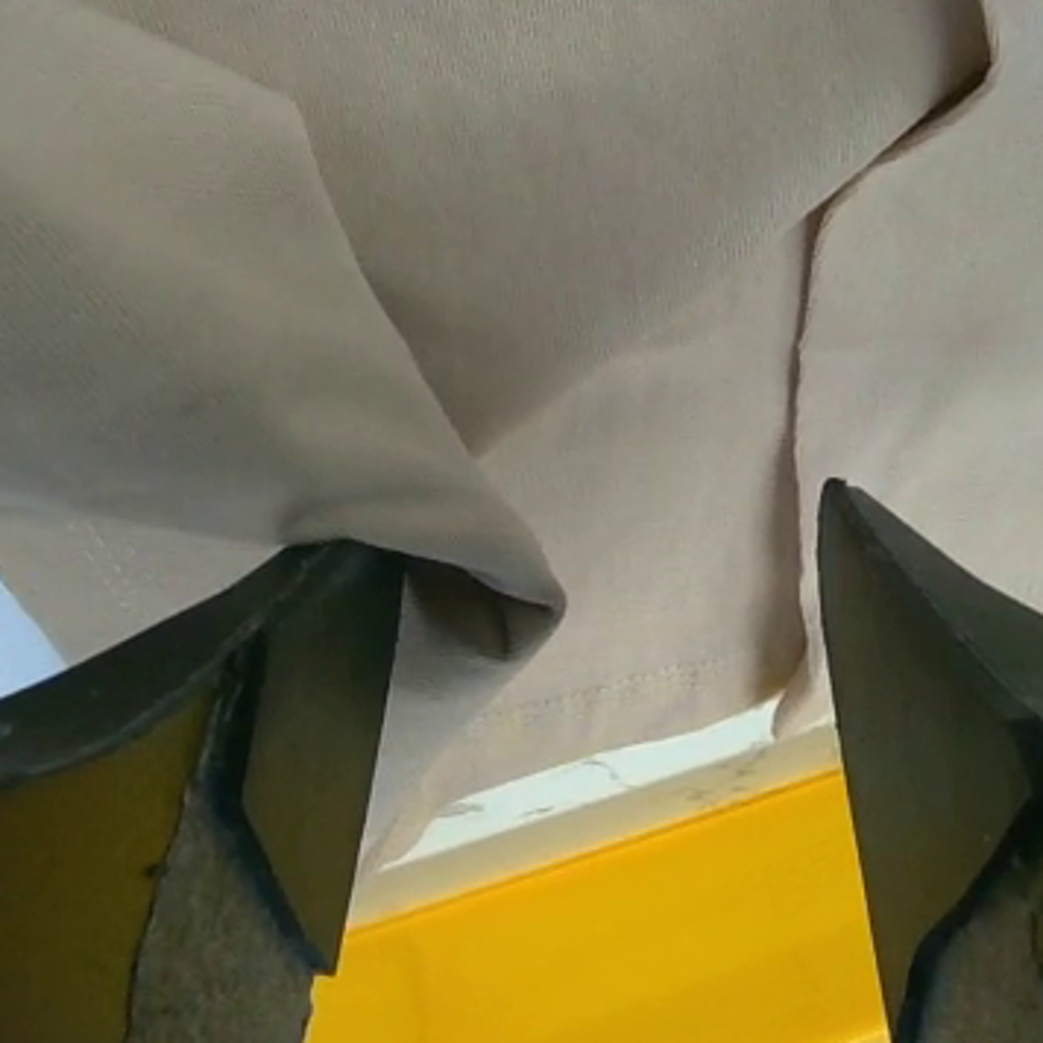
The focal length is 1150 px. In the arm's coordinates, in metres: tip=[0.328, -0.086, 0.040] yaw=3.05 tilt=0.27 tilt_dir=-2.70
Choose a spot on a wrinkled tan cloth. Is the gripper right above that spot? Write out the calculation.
Wrinkled tan cloth: pixel (265, 104)
Where the gripper would land: (564, 373)
Gap right in the picture ~ -0.033 m
Gap up in the picture ~ 0.050 m
Picture right, in the arm's axes = (cos(yaw), sin(yaw)) = (cos(3.05), sin(3.05)) = (-0.996, 0.091)
Picture up, in the arm's axes = (-sin(yaw), cos(yaw)) = (-0.091, -0.996)
Move = gap right * picture right + gap up * picture up = -0.033 * (-0.996, 0.091) + 0.050 * (-0.091, -0.996) = (0.028, -0.053) m
Goal = tip + move = (0.328, -0.086) + (0.028, -0.053) = (0.356, -0.139) m
Distance to move = sqrt(0.028**2 + (-0.053)**2) = 0.060 m
Lined up (within 0.02 m)? 0.060 >= 0.02, so no
